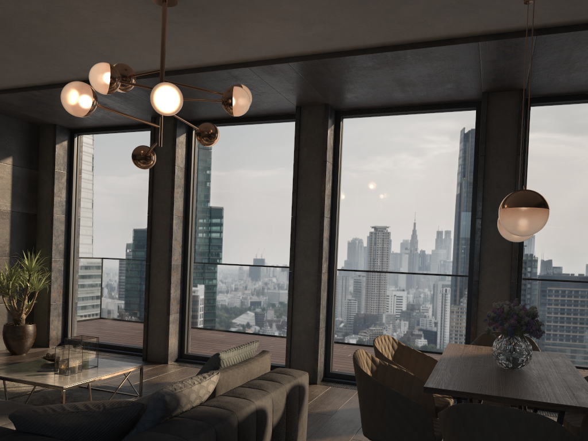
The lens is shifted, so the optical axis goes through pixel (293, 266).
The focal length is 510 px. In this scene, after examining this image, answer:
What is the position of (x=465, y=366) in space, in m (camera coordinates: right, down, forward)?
(0.99, 0.57, 2.93)

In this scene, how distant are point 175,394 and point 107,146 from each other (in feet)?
17.8

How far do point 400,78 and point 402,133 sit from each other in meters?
0.90

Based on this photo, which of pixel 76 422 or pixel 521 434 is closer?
pixel 521 434

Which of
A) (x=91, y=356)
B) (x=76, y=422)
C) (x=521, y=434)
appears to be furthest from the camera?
(x=91, y=356)

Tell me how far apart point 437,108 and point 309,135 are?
4.44 feet

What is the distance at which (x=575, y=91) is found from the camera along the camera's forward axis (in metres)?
4.71

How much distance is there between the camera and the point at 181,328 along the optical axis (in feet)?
20.9

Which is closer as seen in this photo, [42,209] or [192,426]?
[192,426]

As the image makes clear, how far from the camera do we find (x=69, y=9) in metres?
3.61

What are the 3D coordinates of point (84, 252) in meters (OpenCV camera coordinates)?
(-2.90, -0.19, 7.00)

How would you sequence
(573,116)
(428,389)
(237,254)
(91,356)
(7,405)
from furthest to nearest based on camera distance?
(237,254)
(573,116)
(91,356)
(7,405)
(428,389)

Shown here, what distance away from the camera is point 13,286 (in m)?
6.39

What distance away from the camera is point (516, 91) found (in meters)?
4.76

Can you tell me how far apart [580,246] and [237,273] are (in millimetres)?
3664

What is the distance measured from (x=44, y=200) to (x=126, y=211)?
3.91ft

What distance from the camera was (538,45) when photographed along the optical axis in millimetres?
3765

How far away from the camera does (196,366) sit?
607 centimetres

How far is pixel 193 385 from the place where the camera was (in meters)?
2.50

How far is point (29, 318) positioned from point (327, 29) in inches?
219

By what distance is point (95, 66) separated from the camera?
123 inches

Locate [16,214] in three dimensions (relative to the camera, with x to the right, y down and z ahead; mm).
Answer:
(-3645, -691, 6671)
